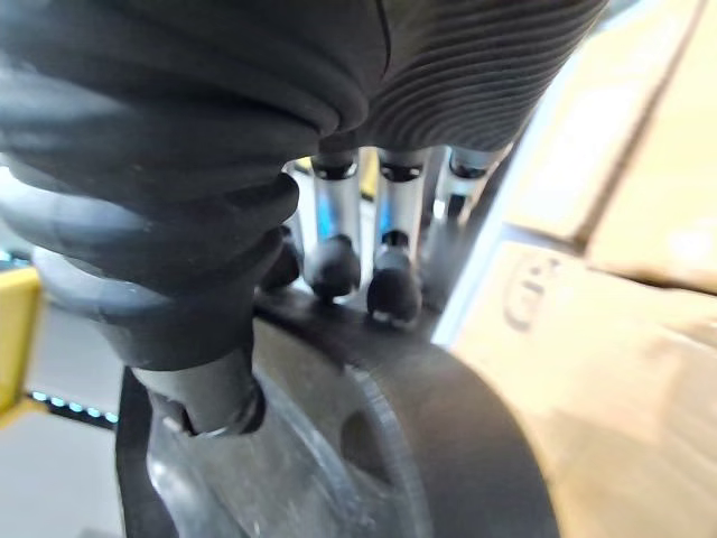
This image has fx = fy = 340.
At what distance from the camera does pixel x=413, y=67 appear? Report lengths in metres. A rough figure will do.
About 0.06 metres from the camera.
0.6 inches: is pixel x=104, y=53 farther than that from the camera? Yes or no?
yes
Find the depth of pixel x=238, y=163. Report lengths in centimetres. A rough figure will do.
Roughly 5 centimetres from the viewpoint.
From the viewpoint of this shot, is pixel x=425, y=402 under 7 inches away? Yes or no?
yes
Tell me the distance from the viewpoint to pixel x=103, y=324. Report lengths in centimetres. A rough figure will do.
Around 7 centimetres.
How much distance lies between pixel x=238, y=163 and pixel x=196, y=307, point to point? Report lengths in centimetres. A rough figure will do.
About 3 centimetres.
